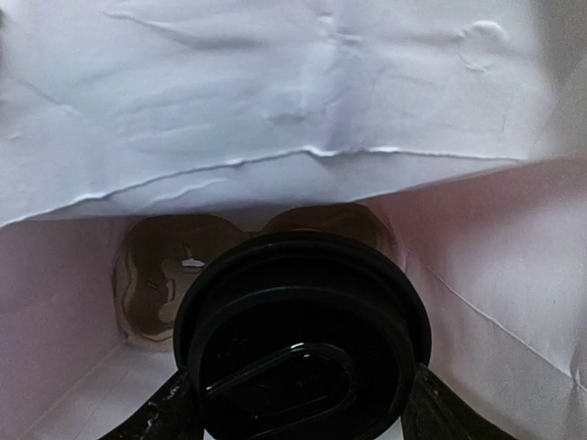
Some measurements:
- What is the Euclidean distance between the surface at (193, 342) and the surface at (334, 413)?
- approximately 4.7 centimetres
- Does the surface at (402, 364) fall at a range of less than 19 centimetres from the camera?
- yes
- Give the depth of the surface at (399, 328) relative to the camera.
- approximately 7.6 centimetres
